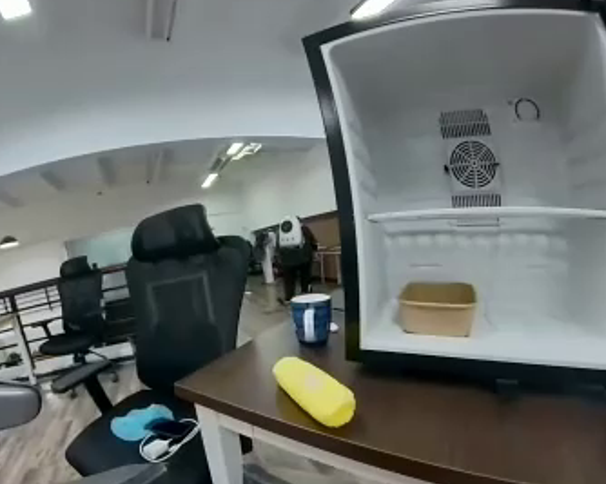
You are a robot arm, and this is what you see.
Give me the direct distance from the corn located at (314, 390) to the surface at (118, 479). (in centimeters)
26.6
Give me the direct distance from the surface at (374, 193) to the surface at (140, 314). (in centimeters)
88.3
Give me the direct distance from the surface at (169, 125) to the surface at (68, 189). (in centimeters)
236.7
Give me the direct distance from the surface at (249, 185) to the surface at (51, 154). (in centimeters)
368.2
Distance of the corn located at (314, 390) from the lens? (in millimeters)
294
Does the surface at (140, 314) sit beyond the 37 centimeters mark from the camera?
Yes
